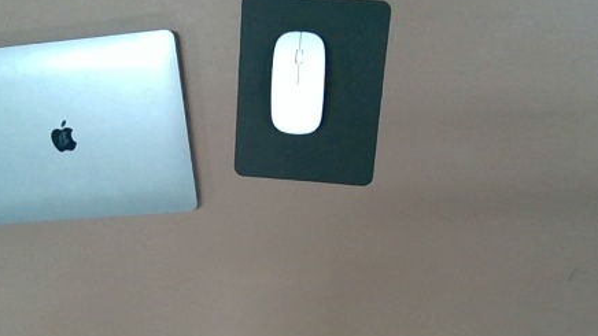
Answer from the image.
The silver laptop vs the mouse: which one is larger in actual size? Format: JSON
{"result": "silver laptop"}
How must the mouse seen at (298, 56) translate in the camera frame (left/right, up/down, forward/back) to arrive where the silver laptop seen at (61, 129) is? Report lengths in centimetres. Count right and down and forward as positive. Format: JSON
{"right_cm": -28.0, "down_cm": 7.4, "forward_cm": 4.6}
